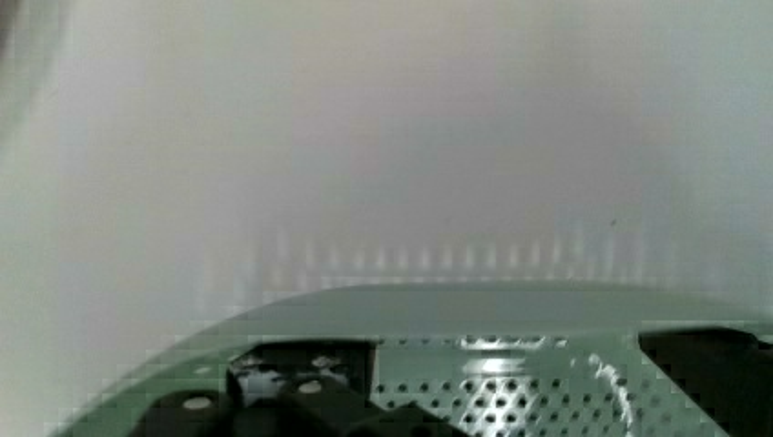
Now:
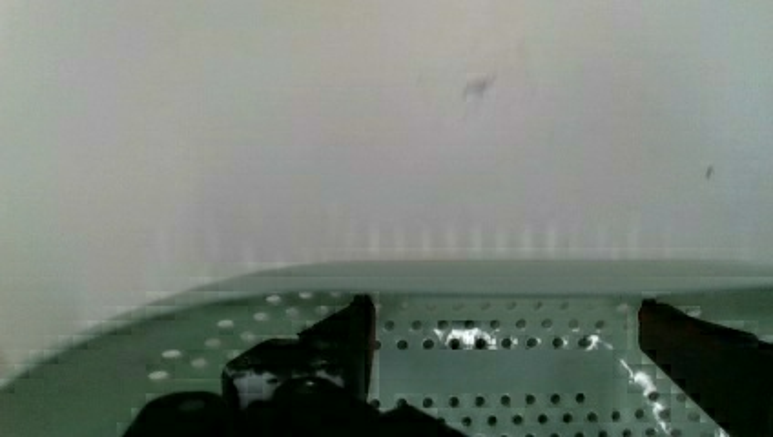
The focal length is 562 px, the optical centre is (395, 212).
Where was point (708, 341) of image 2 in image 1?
on the gripper
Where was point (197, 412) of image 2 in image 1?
on the gripper
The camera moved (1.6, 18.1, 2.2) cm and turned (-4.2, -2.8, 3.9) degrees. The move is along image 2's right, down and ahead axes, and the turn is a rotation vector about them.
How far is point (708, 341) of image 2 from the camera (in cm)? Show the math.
Same point in image 1: it moves with the camera, so can't triangulate
Estimated depth ≈ 13.7 cm
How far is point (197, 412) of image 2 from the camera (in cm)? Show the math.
Same point in image 1: it moves with the camera, so can't triangulate
Estimated depth ≈ 9.5 cm
